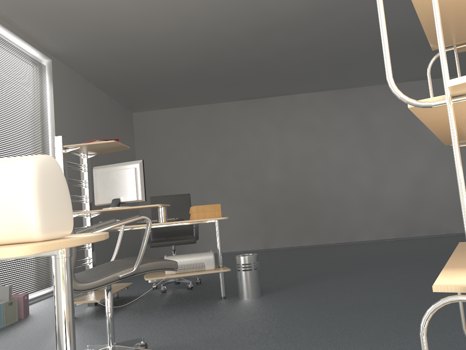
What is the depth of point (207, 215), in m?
3.56
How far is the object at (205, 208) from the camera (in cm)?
359.5
